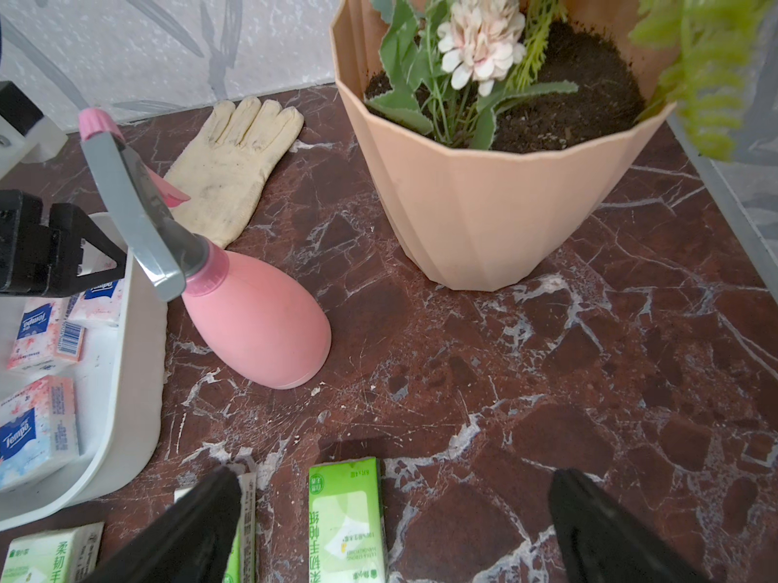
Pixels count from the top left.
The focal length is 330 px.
[request] If the photo is flipped horizontally, on which side of the green pack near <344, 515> would the cream glove appear: left or right?
[reply] right
[request] Suppose the white storage box near <118, 373> gets flicked horizontally so it crosses the whole picture before leaving. Does it go right or left?
[reply] right
[request] Were the cream glove and the green pack swapped, would the camera then see the cream glove to the left or right of the green pack?
[reply] right
[request] Is the spray bottle near <257, 317> lost if only the left half of the frame is kept?
[reply] no
[request] Counting pixel rows from the top of the image, which of the spray bottle near <257, 317> or the green pack has the lower row index?
[reply] the spray bottle
[request] If the screen darkens row by row starting at the bottom, which of the green pack or the cream glove goes dark first?
[reply] the green pack
